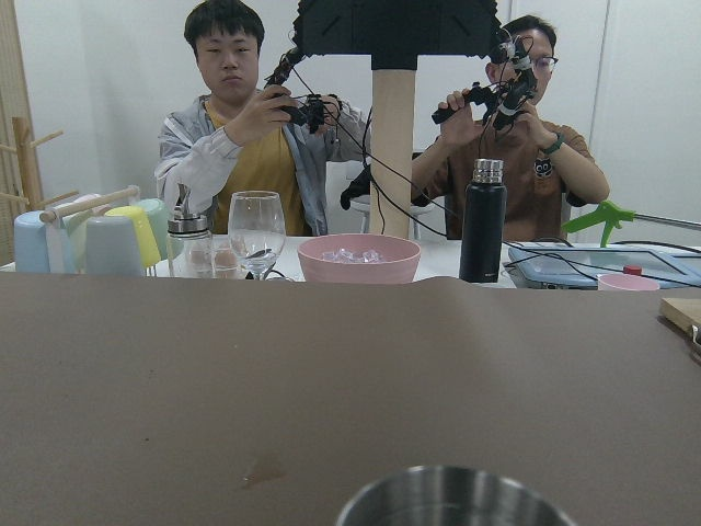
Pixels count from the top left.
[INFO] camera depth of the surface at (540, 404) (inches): 14.0
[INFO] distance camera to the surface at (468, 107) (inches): 47.7
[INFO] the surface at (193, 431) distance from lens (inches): 12.6
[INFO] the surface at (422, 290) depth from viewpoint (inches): 22.7
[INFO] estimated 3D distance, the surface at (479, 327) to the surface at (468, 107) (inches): 33.9
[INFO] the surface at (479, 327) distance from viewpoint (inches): 19.1
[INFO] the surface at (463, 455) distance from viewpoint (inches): 11.9
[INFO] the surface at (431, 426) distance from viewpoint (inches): 13.0
